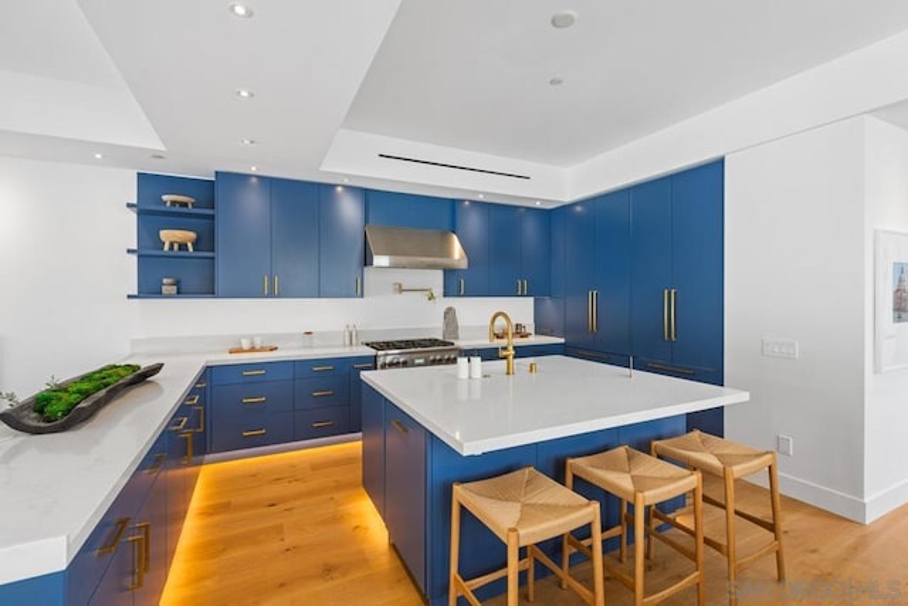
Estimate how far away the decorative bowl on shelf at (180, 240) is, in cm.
357.5
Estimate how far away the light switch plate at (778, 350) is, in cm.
292.4
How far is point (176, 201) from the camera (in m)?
3.60
